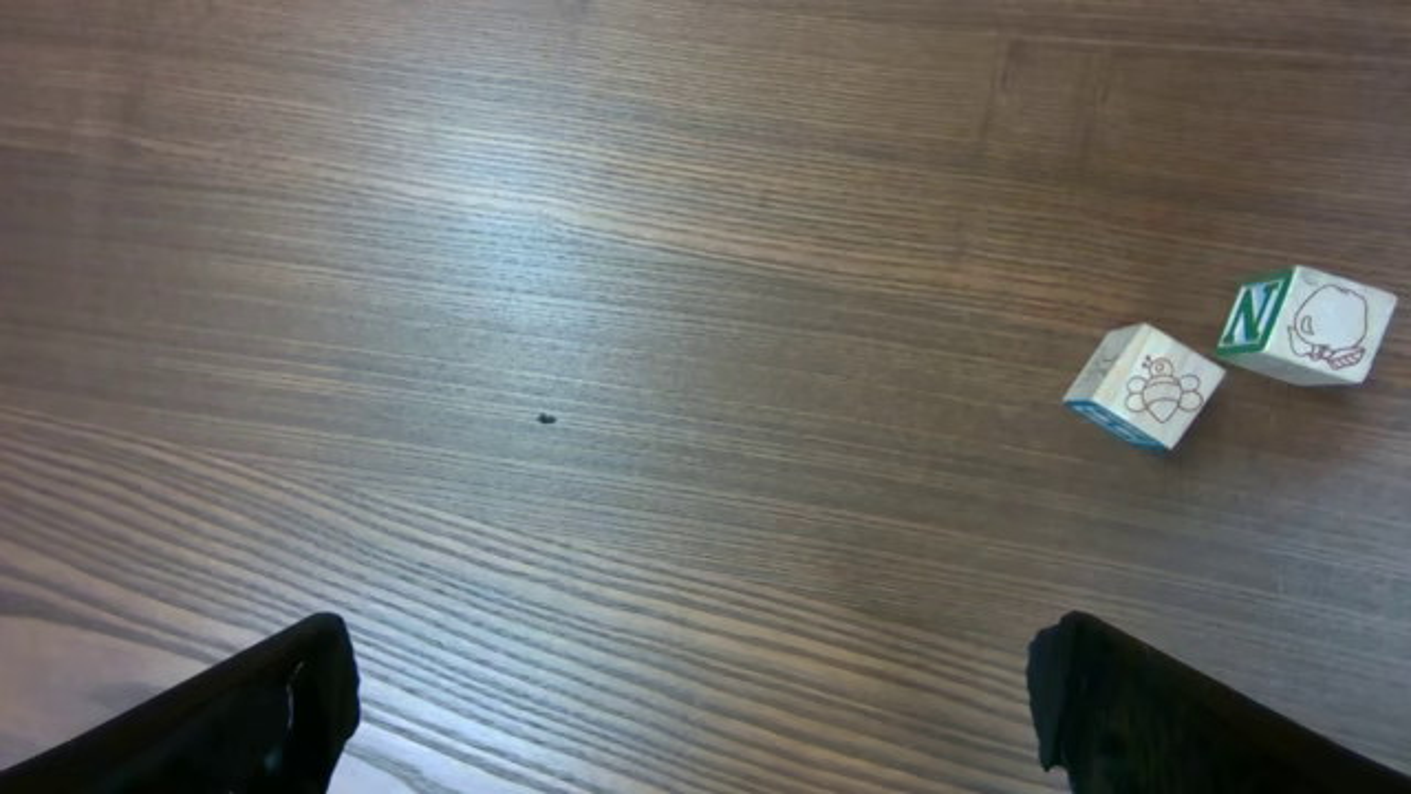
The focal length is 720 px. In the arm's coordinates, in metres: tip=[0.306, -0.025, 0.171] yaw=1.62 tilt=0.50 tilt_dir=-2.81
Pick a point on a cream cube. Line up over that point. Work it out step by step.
Cream cube: pixel (1143, 387)
Spot straight below the gripper: (775, 499)
Offset right in the picture ≈ 0.119 m
Offset up in the picture ≈ 0.042 m
Picture right, in the arm's axes = (cos(yaw), sin(yaw)) = (cos(1.62), sin(1.62)) = (-0.049, 0.999)
Picture up, in the arm's axes = (-sin(yaw), cos(yaw)) = (-0.999, -0.049)
Move = offset right × picture right + offset up × picture up = 0.119 × (-0.049, 0.999) + 0.042 × (-0.999, -0.049) = (-0.048, 0.117) m
New position = tip + move = (0.306, -0.025) + (-0.048, 0.117) = (0.258, 0.092) m
Length of the move = √((-0.048)² + 0.117²) = 0.126 m
Lined up to begin with (within 0.02 m)? 0.126 ≥ 0.02, so no
